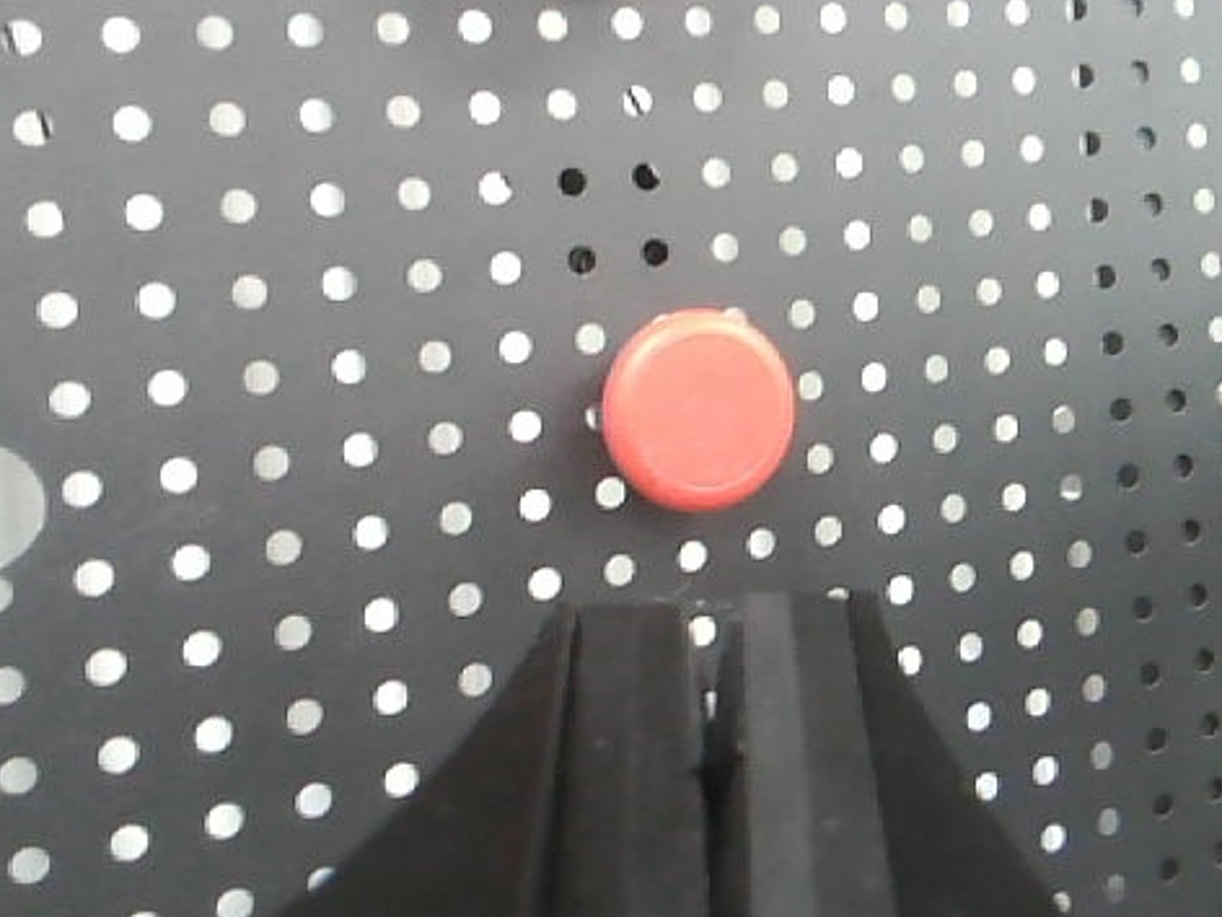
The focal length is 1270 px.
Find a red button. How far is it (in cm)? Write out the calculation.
Position in the image: (697, 407)
Endpoints: (699, 309), (699, 511)
Size in pixels = 511 − 309 = 202 px
True size ≈ 3.9 cm
Distance = focal length × true size ÷ size in pixels = 1270 × 3.9 ÷ 202 = 24.5 cm
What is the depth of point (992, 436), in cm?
29.2
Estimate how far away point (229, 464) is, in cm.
23.4
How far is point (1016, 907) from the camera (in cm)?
7.3
